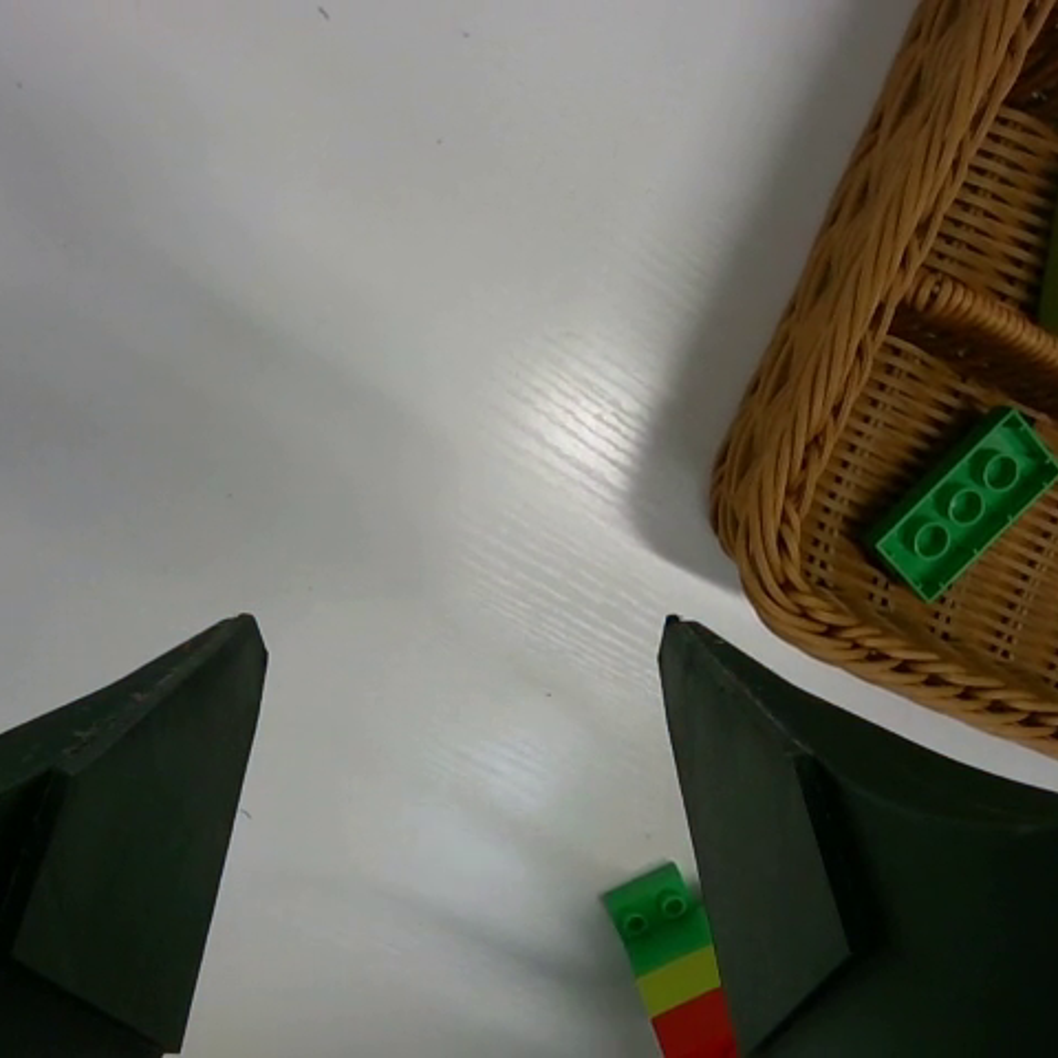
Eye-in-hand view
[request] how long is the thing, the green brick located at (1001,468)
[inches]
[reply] 2.6in.
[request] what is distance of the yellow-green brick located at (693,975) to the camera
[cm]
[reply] 30.1cm.
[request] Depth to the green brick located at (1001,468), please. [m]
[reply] 0.292m.
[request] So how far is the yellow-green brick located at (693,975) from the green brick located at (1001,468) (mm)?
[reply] 206mm.
